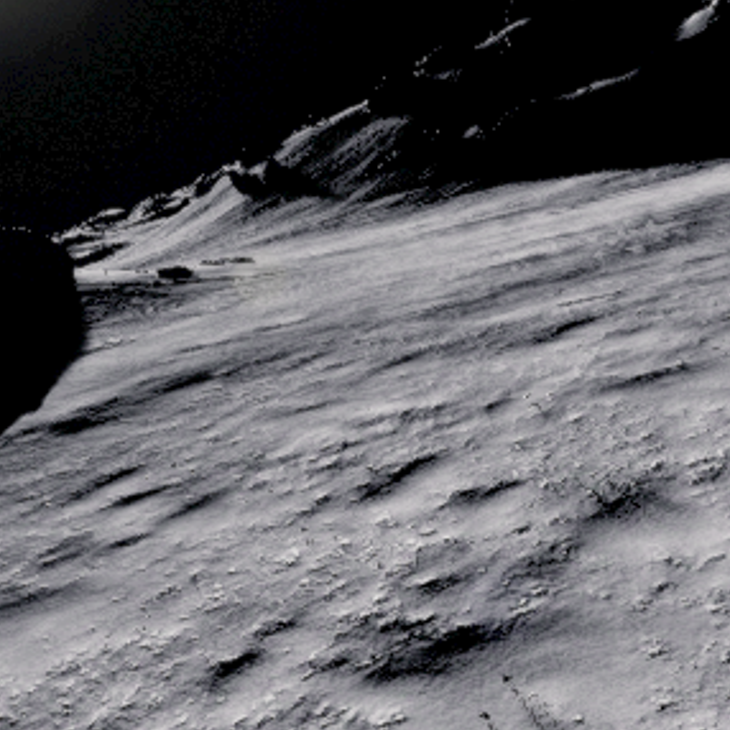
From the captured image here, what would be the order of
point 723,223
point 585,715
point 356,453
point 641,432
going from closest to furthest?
point 585,715 → point 641,432 → point 356,453 → point 723,223

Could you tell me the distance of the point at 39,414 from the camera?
45.4ft

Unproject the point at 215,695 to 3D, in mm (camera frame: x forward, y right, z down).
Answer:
(4632, -871, 1937)

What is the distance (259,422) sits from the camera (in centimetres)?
998

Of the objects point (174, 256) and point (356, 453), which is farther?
point (174, 256)

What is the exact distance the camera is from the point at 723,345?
8042mm

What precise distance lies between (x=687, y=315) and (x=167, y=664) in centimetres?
711

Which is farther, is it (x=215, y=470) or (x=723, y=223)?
(x=723, y=223)

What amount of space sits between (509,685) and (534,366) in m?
5.52

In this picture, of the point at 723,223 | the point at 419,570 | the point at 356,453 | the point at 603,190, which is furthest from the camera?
the point at 603,190

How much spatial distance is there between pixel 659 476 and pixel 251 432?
5.23 m

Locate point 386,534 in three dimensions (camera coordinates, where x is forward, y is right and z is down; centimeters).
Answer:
(602, 16, 128)

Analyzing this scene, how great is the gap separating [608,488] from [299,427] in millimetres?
4330

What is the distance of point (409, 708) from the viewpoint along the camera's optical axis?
4.03 meters

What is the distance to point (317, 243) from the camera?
4514 centimetres

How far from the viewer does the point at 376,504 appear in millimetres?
6608

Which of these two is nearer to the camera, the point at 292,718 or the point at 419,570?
the point at 292,718

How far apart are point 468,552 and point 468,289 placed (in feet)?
34.0

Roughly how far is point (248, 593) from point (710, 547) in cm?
308

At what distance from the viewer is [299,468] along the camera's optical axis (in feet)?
26.1

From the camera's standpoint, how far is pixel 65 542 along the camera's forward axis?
7.91 meters

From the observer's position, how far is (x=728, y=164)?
3601 centimetres

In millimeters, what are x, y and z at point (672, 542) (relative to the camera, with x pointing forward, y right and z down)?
(4827, 1837, 1075)
